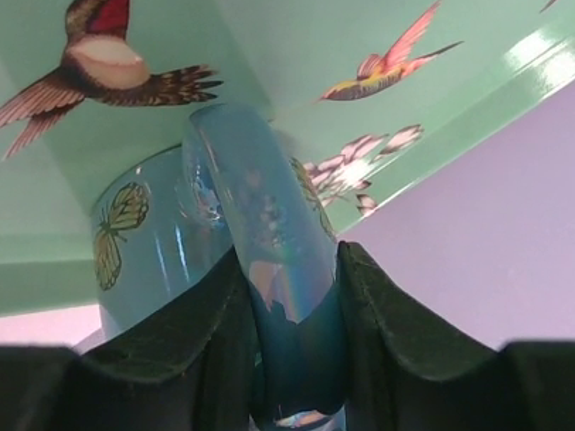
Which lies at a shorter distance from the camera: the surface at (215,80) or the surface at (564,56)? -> The surface at (215,80).
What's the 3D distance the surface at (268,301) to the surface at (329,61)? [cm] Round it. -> 9 cm.
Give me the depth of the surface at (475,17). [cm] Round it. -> 19 cm.
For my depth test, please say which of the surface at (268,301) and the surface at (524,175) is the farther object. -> The surface at (524,175).
